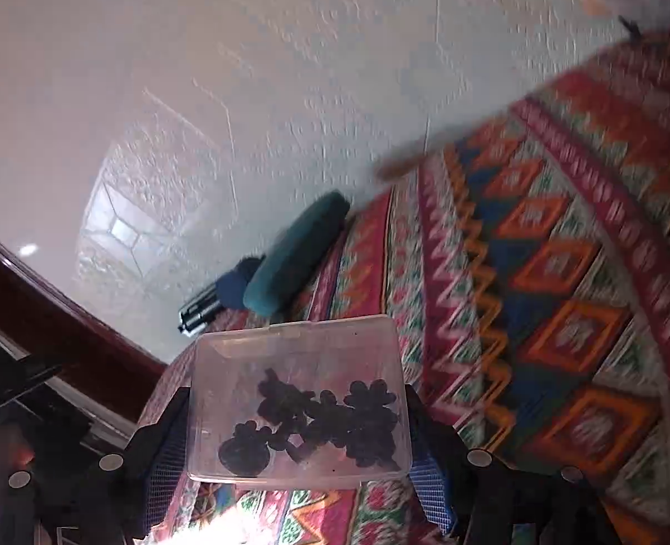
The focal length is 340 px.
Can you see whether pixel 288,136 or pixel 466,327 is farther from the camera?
Pixel 288,136
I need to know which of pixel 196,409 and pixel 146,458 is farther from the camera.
Pixel 196,409
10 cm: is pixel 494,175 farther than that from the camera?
Yes
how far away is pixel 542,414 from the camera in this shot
8.9 cm
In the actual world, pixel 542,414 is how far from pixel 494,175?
14.4 cm
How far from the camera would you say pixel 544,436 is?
8.3 cm
